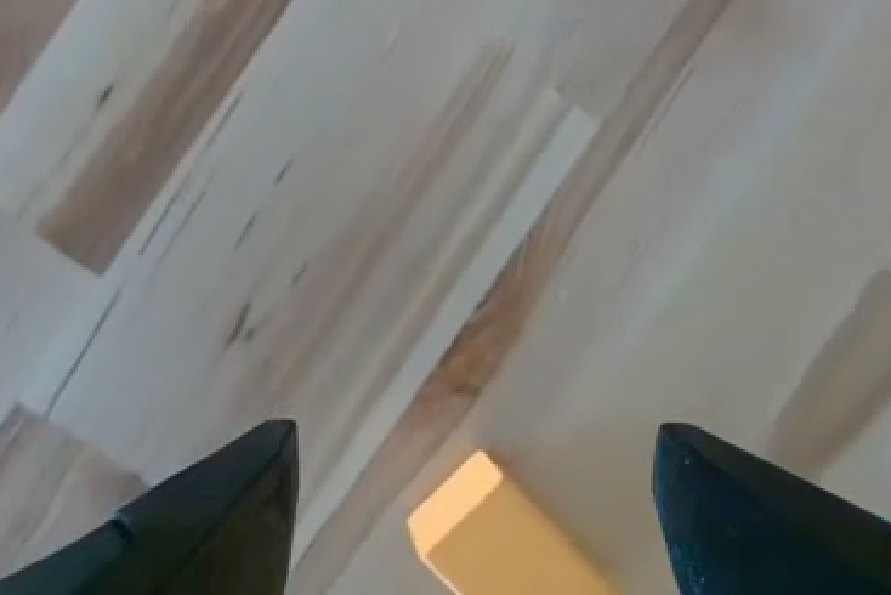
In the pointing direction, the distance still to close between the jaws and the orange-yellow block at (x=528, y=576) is 6.6 centimetres.
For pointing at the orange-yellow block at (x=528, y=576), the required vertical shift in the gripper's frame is down.
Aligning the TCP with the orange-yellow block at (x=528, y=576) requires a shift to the right.
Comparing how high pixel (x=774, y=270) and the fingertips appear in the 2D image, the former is higher.
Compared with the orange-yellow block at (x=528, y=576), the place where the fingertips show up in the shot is higher.
